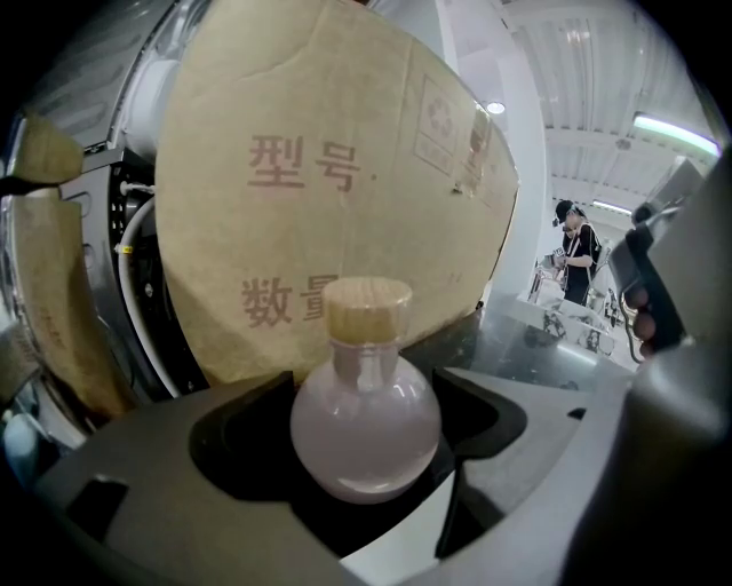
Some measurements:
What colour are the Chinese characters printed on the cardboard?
The characters are a faded red.
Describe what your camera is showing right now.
A round bottle with a wooden-looking stopper sits at the gripper in front of a large cardboard box, with a person in dark clothing standing in a bright room in the background.
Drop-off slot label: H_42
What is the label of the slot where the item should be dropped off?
H_42
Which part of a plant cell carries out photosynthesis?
Photosynthesis takes place in the chloroplasts.
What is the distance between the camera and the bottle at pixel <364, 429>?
0.065 metres.
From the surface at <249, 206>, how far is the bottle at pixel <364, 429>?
0.114 metres.
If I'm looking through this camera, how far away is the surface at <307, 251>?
0.090 metres.
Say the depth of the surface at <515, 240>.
0.894 metres.
